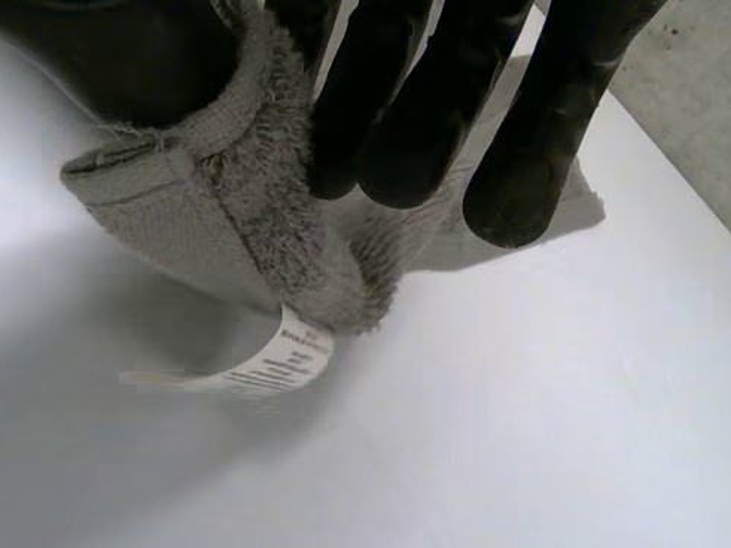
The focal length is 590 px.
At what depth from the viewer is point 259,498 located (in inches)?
6.57

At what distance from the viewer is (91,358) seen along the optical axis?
156 millimetres

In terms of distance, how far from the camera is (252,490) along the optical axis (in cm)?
16.7

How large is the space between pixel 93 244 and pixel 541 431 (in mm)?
195

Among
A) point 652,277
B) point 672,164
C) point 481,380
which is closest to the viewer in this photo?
point 481,380

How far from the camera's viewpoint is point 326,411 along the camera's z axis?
197mm

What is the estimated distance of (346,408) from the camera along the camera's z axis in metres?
0.202

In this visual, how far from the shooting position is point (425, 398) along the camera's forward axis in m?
0.228

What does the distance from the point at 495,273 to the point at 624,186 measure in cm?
25.3

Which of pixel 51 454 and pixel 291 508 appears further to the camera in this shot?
pixel 291 508

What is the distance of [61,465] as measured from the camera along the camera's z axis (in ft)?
0.458

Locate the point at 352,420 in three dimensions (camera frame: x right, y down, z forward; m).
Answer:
(-0.005, 0.049, 0.201)

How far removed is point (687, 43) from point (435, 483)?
54.9cm

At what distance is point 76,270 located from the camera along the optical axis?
0.545 ft

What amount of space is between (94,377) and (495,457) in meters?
0.152

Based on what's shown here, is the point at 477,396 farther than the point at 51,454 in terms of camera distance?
Yes

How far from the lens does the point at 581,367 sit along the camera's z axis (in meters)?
0.303

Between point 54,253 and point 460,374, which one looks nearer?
point 54,253

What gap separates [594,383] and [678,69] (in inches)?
16.87

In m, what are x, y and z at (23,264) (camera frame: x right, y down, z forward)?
(-0.096, -0.003, 0.157)

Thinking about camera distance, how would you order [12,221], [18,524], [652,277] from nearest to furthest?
1. [18,524]
2. [12,221]
3. [652,277]

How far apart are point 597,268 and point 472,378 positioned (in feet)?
0.553

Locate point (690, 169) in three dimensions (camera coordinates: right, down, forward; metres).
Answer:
(0.328, -0.107, 0.610)
